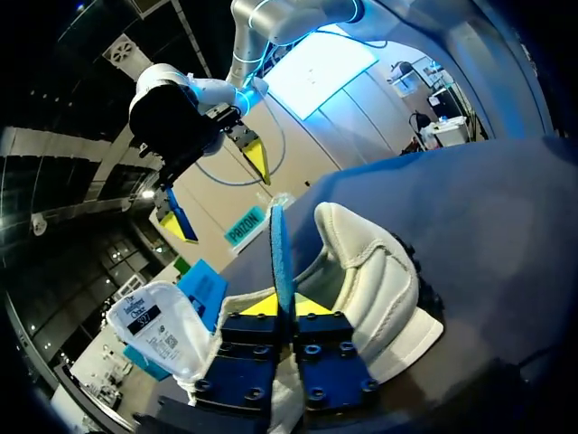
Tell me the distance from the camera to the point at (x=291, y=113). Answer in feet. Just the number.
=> 6.3
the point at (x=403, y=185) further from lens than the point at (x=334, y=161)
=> nope
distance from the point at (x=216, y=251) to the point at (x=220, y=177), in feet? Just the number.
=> 3.2
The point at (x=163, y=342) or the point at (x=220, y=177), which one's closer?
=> point at (x=163, y=342)
